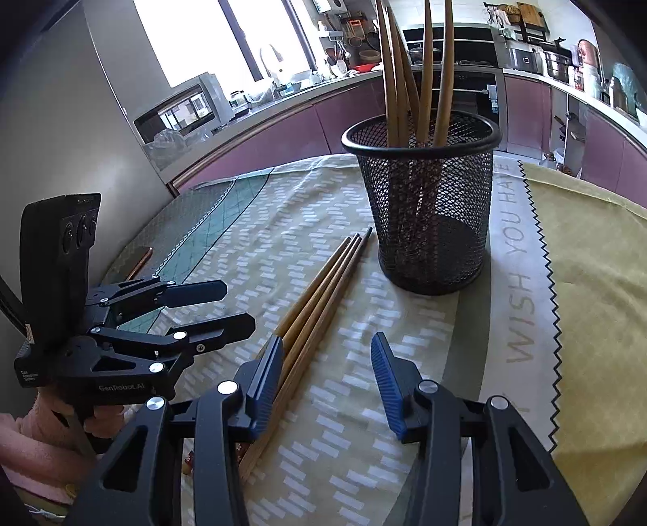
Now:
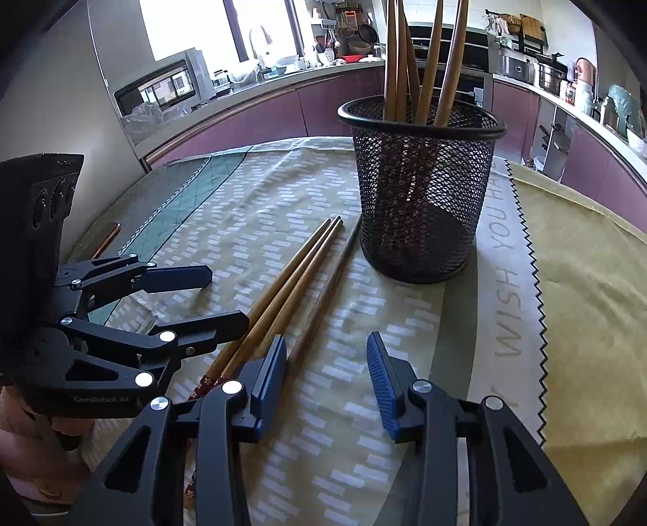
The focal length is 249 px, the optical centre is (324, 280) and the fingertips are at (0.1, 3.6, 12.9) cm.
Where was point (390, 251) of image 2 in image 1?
[403, 265]
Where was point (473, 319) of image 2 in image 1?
[485, 327]
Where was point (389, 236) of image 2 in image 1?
[401, 252]
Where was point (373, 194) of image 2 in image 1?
[383, 213]
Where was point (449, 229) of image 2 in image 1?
[459, 239]
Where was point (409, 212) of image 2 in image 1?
[419, 227]
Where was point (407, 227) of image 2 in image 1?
[419, 241]
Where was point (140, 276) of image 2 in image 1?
[161, 293]
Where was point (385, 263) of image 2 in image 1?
[401, 277]
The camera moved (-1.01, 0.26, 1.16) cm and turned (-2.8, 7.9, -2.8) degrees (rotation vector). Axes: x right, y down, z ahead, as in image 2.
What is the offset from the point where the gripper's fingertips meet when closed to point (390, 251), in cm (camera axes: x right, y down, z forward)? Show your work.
Same point in image 1: (403, 265)
Lens distortion: small
With the camera's turn undone = (403, 265) rotated by (2.8, -7.9, 2.8) degrees = (368, 256)
Parallax in x = 368 − 390 = -22 px
Pixels from centre = 368 − 324 = 44 px
Depth = (focal length × move right − pixels from centre × move ahead) / parallax = (249 × (-1.01) − 44 × 1.16) / (-22) = (-251.49 − 51.04) / (-22) = -302.53 / (-22) = 13.8 cm
Right of the camera = (x − centre x) × depth / focal length = (390 − 324) × 13.8 / 249 = 3.7 cm
Down from the camera = (y − centre y) × depth / focal length = (251 − 280) × 13.8 / 249 = -1.6 cm
Offset = (right, down, depth) − fingertips = (3.7, -1.6, 13.8) − (0.1, 3.6, 12.9) = (3.6, -5.2, 0.9) cm
Between the fingers? no
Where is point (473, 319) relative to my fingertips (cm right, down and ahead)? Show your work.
Same point in image 1: (485, 327)
Lens distortion: too large to triangulate
Estimated depth ≈ 12.3 cm
Right of the camera ≈ 8.5 cm
Down from the camera ≈ 2.3 cm
Offset = (right, down, depth) − fingertips = (8.5, 2.3, 12.3) − (0.1, 3.6, 12.9) = (8.4, -1.3, -0.6) cm
Between the fingers? no
